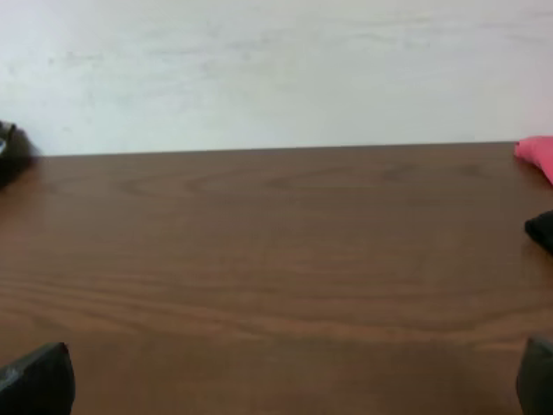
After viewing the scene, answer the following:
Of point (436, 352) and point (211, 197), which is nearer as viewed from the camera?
point (436, 352)

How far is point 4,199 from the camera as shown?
59.6cm

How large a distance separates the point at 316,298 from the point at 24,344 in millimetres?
232

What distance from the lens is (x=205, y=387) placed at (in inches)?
11.82

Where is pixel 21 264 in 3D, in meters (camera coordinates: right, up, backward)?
(-0.254, -0.057, -0.458)

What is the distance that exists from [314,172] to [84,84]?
33.3 centimetres

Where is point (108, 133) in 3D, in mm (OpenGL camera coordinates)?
(-237, 105, -648)

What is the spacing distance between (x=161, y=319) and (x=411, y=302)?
0.20 m

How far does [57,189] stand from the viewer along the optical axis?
60.1cm

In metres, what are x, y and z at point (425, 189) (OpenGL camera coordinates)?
(0.162, 0.020, -0.487)

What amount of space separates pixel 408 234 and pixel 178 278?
216 mm

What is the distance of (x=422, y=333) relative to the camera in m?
0.32

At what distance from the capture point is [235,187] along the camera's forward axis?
1.785 feet

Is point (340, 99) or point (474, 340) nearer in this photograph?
point (474, 340)

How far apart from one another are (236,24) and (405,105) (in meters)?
0.22

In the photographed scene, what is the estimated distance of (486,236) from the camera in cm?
40.2

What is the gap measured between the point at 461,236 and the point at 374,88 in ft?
0.73

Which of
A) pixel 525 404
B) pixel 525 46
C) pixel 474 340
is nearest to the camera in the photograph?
pixel 525 404

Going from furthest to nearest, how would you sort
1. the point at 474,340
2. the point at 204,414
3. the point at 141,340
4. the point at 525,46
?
the point at 525,46 → the point at 141,340 → the point at 474,340 → the point at 204,414

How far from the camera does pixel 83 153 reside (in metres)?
0.68

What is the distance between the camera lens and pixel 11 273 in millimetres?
446

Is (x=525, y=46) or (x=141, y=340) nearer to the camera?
(x=141, y=340)

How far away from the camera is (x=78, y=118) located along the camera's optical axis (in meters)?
0.64
